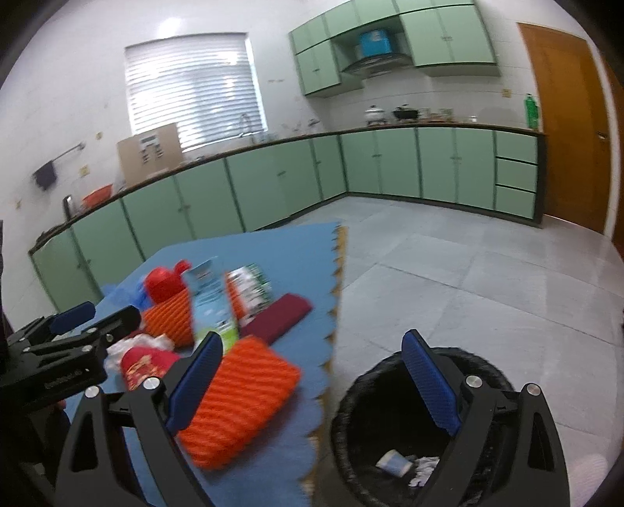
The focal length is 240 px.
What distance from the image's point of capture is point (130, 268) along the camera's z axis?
4.416 feet

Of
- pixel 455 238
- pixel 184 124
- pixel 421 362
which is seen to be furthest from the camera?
pixel 184 124

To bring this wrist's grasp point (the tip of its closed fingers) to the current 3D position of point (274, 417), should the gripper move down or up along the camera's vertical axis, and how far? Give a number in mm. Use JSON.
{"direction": "down", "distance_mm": 87}

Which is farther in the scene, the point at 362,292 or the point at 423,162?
the point at 423,162

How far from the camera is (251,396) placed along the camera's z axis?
0.506 ft

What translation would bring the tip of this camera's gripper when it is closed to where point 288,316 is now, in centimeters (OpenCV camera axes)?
(-2.8, 2.0, 13.4)

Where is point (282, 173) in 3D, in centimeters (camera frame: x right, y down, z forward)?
(-26.7, -83.9, 205.1)

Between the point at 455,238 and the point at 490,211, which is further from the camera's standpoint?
the point at 490,211

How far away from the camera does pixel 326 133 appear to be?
2.290 metres

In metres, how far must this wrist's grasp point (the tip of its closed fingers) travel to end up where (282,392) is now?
0.069

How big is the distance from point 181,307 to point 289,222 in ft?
6.714

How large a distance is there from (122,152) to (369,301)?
2.002 m

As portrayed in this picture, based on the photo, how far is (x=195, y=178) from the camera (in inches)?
61.14

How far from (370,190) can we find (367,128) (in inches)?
26.62

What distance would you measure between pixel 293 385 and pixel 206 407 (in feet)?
0.235

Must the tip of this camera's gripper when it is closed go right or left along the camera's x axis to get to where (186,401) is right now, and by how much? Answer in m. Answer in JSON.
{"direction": "left", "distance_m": 0.048}

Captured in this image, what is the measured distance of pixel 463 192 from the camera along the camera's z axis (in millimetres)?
1689

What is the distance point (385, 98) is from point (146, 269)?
2.871 metres

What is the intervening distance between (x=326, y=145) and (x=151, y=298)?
8.099 feet

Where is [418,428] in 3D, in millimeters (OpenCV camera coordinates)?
(260, 401, 448)

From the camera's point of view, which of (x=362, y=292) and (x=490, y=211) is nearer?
(x=362, y=292)

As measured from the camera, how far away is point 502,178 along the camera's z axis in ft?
4.441

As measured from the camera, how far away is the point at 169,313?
0.242 m

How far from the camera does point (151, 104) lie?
144.9cm

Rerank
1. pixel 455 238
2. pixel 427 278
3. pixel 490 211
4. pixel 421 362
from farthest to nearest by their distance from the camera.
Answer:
1. pixel 490 211
2. pixel 455 238
3. pixel 427 278
4. pixel 421 362

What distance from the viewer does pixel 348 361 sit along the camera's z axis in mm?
782

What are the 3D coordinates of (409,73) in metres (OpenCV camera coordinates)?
(1.049, -2.089, 1.807)
